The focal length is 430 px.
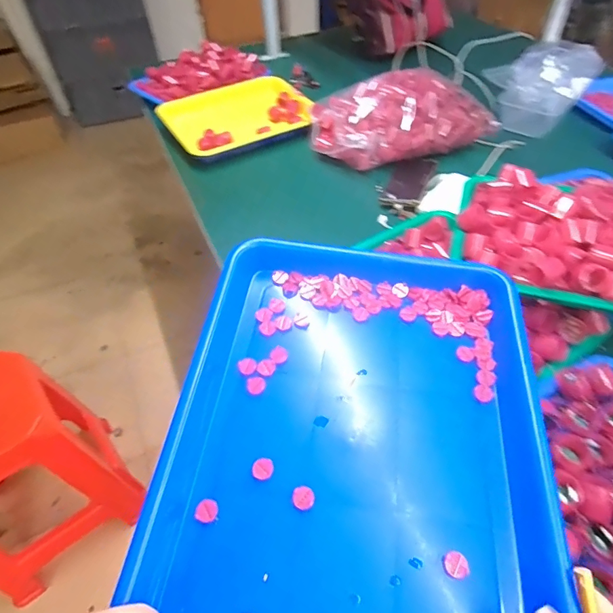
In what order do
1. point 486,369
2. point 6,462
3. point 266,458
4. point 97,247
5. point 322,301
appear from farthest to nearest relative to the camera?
1. point 97,247
2. point 6,462
3. point 322,301
4. point 486,369
5. point 266,458

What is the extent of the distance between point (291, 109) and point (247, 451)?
0.93m

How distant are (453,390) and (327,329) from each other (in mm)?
112

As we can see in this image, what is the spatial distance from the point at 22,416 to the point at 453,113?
1031mm

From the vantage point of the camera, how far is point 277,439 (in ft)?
1.01

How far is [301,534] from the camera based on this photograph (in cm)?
27.2

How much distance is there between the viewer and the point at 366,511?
27.8 centimetres

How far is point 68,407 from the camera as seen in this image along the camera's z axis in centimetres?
115.4

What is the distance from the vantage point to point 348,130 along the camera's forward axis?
86.1cm

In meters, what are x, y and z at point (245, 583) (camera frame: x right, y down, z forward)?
(-0.037, 0.167, 0.259)

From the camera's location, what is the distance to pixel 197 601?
0.25 metres

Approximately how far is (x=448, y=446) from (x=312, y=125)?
0.80 metres

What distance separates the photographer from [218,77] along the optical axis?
1.15m

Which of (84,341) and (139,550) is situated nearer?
(139,550)

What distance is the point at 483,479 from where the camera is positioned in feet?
0.96

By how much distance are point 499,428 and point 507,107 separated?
2.993 ft

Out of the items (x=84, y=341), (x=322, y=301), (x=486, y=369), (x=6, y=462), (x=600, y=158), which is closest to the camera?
(x=486, y=369)

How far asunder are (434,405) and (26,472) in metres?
1.40

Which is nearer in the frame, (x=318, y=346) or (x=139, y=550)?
(x=139, y=550)

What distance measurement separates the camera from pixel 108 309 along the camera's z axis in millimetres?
1637

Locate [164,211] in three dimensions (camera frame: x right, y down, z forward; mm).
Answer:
(-703, -468, 2127)

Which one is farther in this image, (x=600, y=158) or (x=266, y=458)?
(x=600, y=158)

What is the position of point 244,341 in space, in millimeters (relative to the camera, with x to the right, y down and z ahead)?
(-51, 29, 356)
